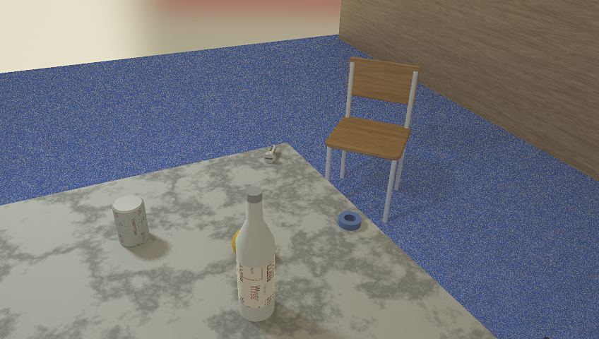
What's the camera depth reading for the bolt seen at (270, 155)? Tell me briefly.
Answer:
That's 150.6 cm.
How far from the camera would you say the can seen at (131, 220) is? Tell me briefly.
Answer:
110.9 cm, roughly.
What's the z-distance of the bottle seen at (255, 261) from the camera? Tell me briefly.
Answer:
Roughly 88.1 cm from the viewpoint.
